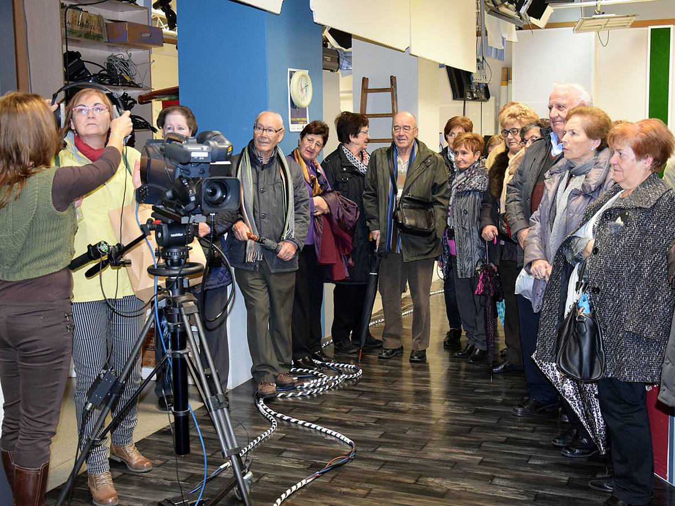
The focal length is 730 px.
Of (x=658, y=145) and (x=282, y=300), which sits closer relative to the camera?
(x=658, y=145)

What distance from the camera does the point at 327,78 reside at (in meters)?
6.22

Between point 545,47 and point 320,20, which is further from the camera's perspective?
point 545,47

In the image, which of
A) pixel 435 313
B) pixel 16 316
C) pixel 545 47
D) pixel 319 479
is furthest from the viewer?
pixel 545 47

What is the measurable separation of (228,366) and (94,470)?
149cm

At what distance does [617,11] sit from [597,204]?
8539 millimetres

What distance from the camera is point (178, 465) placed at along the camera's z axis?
11.1ft

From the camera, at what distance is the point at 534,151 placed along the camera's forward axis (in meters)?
4.04

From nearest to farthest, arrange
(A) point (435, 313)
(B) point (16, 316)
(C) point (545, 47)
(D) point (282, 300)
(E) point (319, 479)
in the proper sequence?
(B) point (16, 316) → (E) point (319, 479) → (D) point (282, 300) → (A) point (435, 313) → (C) point (545, 47)

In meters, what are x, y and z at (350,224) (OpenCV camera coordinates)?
(0.09, -0.20, 5.04)

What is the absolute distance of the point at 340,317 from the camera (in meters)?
5.44

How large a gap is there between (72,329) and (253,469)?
1118 millimetres

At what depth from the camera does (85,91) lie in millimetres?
2930

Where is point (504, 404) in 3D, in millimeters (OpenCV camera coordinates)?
(957, 870, 4152)

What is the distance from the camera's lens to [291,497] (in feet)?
9.88

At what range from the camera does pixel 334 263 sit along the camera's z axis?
4972 mm

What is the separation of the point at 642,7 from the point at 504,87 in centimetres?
215

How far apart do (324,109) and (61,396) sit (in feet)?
13.3

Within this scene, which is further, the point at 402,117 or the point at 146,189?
the point at 402,117

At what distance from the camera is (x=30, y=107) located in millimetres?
2422

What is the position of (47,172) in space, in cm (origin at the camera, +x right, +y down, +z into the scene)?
(-97, -27, 248)

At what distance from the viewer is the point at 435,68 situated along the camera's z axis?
8480 millimetres

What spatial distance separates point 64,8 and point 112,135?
9.93 ft
